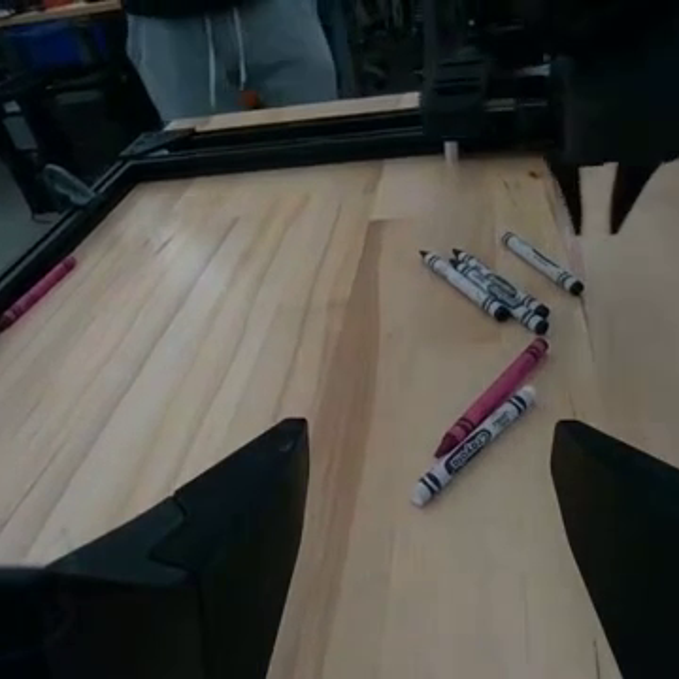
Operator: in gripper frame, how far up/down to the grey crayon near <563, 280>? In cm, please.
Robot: Down: 3.2 cm.
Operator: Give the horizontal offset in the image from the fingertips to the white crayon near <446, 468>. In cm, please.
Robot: Right: 1.7 cm.
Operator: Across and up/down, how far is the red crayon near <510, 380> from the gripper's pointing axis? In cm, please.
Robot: Right: 5.2 cm and down: 6.4 cm.
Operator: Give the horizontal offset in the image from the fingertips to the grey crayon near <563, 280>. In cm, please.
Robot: Right: 9.6 cm.
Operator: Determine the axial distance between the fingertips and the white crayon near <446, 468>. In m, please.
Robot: About 0.132 m.
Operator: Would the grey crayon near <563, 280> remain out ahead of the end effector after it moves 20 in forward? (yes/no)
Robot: No.
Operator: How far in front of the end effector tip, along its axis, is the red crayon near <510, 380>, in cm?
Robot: About 18.1 cm.
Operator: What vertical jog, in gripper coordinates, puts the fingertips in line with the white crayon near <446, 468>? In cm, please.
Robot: Down: 8.4 cm.
